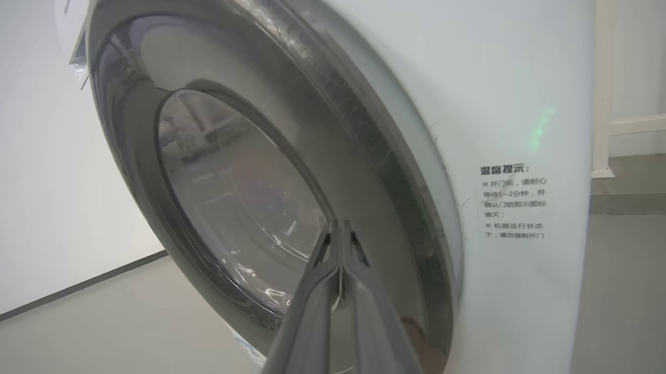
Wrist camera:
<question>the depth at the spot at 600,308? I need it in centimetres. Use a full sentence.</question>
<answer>The camera is separated from the spot at 600,308 by 50.6 centimetres.</answer>
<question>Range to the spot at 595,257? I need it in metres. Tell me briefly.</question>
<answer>The depth of the spot at 595,257 is 0.607 metres.</answer>
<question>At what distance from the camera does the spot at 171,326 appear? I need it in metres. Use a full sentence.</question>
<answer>From the lens, the spot at 171,326 is about 0.836 metres away.</answer>
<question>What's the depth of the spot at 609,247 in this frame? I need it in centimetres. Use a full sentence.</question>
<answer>Seen from the camera, the spot at 609,247 lies at a depth of 62.7 centimetres.</answer>
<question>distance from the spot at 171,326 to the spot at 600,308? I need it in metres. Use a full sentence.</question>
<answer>The direct distance between the spot at 171,326 and the spot at 600,308 works out to 1.177 metres.</answer>
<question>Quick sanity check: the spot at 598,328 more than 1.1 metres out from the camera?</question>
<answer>no</answer>
